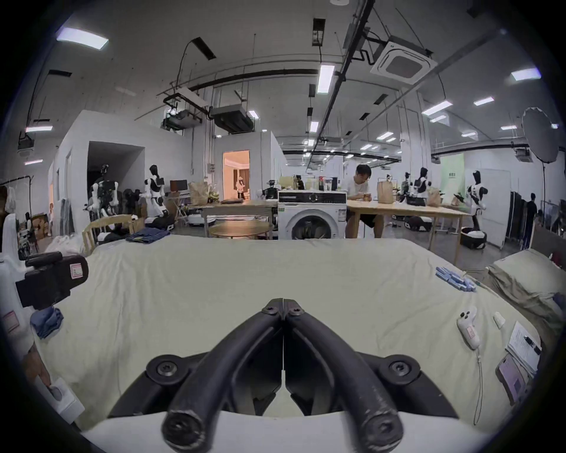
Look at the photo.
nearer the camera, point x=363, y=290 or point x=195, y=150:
point x=363, y=290
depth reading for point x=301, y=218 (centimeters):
140
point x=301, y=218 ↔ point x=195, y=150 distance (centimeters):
590
